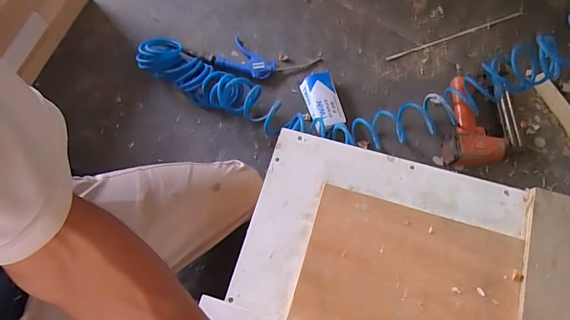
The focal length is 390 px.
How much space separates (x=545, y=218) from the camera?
0.517 metres

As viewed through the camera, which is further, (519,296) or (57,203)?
(519,296)

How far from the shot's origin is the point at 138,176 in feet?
1.960

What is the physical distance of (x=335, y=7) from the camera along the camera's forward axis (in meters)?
0.944

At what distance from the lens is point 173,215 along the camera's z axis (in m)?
0.587

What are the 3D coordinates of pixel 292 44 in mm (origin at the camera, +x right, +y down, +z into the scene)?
(19, -270, 909)

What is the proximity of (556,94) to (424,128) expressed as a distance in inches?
11.18

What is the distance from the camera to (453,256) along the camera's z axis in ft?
1.697

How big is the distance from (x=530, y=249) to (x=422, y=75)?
456 millimetres

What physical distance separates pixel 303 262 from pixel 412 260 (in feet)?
0.471

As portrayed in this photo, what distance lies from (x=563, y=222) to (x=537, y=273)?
0.252 feet

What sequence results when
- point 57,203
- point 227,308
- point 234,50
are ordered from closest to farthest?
point 57,203 → point 227,308 → point 234,50

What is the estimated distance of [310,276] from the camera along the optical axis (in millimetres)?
518

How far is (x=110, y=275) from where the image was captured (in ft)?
0.995

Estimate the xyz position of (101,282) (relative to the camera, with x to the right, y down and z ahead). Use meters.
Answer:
(-0.143, 0.095, 0.302)

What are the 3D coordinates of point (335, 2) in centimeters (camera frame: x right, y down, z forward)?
(12.1, -37.7, 93.5)

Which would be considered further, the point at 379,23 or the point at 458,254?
the point at 379,23

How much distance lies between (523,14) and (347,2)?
39.9 cm

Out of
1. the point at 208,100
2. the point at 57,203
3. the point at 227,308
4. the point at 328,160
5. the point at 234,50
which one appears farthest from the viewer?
the point at 234,50

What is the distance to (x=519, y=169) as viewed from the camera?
2.583 ft

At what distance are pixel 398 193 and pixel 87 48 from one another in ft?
2.678

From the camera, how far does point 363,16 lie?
3.043 ft

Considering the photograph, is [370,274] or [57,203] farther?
[370,274]
